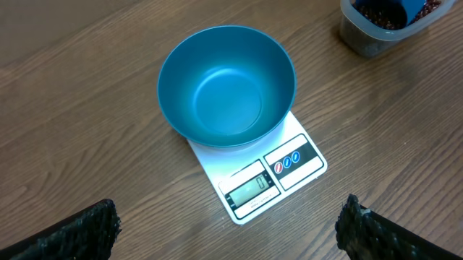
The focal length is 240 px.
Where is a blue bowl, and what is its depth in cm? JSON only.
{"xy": [227, 80], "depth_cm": 35.2}
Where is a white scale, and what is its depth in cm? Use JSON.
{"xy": [257, 172], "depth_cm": 32.3}
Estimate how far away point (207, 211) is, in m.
0.326
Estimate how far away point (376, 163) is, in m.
0.335
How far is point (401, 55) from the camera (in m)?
0.396
